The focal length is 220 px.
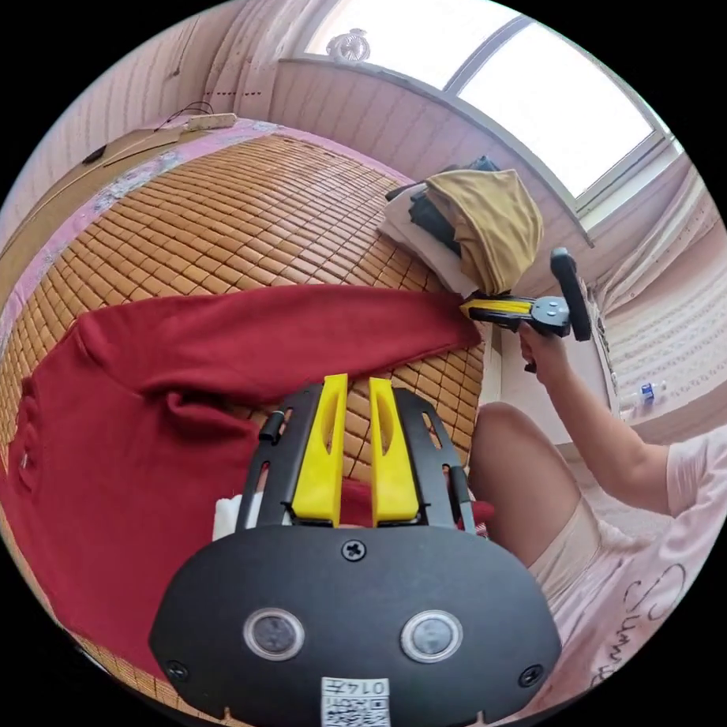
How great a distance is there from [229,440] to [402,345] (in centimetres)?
24.0

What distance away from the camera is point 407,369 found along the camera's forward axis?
0.307m

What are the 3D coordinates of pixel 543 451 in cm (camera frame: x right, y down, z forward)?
(29.4, 13.8, 27.3)

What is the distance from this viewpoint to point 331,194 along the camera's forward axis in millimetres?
415

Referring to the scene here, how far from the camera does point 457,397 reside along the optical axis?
32.6 centimetres

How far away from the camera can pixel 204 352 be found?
0.605 ft

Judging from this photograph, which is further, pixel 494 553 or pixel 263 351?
pixel 263 351

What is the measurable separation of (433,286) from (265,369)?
0.335 metres

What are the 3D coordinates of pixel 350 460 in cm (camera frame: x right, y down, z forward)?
(-1.4, 10.4, 22.5)

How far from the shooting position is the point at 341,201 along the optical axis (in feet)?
1.358

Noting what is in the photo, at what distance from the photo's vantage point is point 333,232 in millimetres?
361

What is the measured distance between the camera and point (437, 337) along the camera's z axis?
13.47 inches

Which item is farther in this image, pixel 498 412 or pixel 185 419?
pixel 498 412

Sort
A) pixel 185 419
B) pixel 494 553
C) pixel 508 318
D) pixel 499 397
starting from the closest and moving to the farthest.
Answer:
pixel 494 553, pixel 185 419, pixel 508 318, pixel 499 397

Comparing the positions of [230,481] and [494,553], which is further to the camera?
[230,481]

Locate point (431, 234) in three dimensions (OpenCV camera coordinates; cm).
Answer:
(12.0, -23.1, 34.9)

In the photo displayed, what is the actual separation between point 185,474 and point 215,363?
0.112 m

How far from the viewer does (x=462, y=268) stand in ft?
1.129

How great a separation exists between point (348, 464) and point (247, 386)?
131 mm

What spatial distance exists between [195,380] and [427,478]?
0.662 ft

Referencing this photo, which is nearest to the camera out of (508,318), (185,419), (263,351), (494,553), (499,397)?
(494,553)

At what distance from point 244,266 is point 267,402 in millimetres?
201

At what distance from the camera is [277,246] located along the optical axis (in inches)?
11.98
